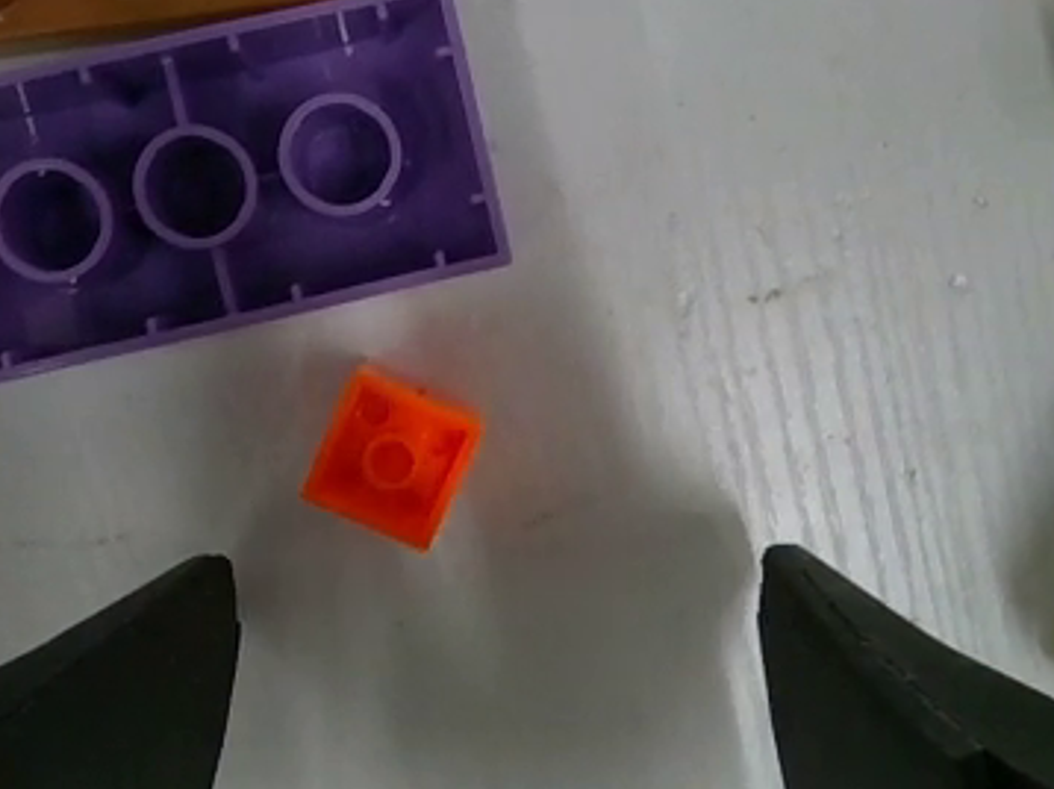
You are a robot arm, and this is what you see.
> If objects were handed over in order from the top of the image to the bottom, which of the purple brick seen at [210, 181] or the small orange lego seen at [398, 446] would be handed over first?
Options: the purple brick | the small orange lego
the purple brick
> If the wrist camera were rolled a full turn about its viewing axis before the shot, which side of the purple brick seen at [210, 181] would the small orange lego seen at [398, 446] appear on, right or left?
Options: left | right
right
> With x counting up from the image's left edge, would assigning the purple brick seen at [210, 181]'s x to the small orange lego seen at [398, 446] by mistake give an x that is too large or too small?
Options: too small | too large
too small
